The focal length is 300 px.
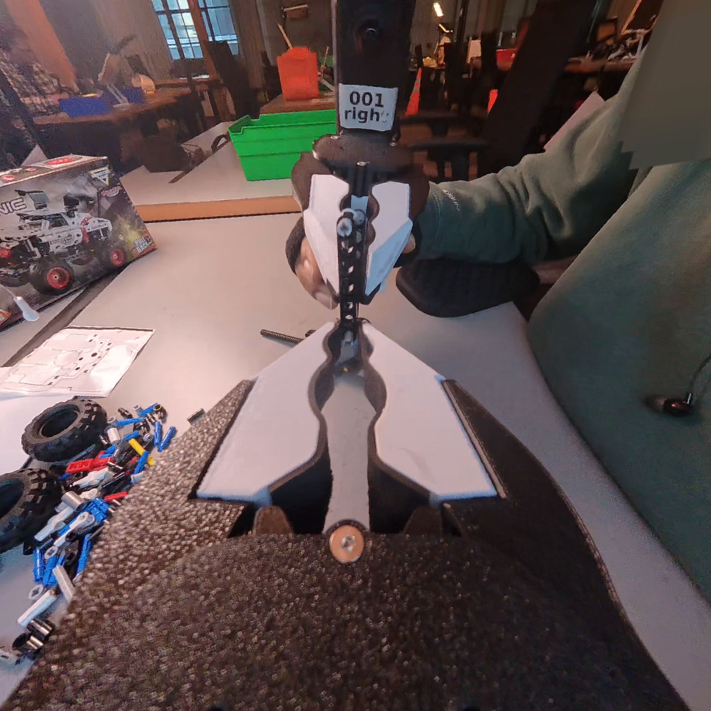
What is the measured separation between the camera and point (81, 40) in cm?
298.5

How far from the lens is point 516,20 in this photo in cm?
434.1

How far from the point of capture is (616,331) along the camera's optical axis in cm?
23.9

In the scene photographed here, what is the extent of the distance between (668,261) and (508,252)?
0.191m

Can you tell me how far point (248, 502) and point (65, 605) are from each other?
236 millimetres

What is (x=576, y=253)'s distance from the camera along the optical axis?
0.374m

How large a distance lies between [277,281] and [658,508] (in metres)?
0.449

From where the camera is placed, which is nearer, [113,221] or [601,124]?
[601,124]

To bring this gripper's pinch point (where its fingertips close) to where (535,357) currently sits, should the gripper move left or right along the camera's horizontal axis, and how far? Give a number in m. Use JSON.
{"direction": "right", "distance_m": 0.188}

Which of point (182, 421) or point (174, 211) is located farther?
point (174, 211)

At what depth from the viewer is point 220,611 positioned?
44 millimetres

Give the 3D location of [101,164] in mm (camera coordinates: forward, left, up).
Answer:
(440, 375, 282)

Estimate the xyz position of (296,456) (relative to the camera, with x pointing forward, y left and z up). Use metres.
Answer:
(0.072, 0.014, -0.024)

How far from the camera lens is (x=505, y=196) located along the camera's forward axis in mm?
364

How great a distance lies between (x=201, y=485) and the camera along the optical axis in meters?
0.065

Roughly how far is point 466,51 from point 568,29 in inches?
166.63

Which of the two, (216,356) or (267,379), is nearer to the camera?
(267,379)

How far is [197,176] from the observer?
755 millimetres

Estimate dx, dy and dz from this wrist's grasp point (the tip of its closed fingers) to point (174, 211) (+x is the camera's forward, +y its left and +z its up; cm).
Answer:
(47.1, 37.7, 28.7)

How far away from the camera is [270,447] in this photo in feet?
0.243

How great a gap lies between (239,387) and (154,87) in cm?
455.1

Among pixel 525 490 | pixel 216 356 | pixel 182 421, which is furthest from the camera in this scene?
pixel 216 356

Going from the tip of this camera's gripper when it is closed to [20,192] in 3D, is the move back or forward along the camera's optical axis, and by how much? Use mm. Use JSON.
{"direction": "forward", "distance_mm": 221}

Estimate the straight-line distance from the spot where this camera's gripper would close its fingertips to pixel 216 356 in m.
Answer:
0.243

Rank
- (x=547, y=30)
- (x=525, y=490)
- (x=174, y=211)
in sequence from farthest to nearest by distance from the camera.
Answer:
(x=547, y=30) → (x=174, y=211) → (x=525, y=490)

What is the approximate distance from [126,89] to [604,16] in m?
6.238

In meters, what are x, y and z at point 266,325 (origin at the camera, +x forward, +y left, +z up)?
(0.373, 0.111, 0.037)
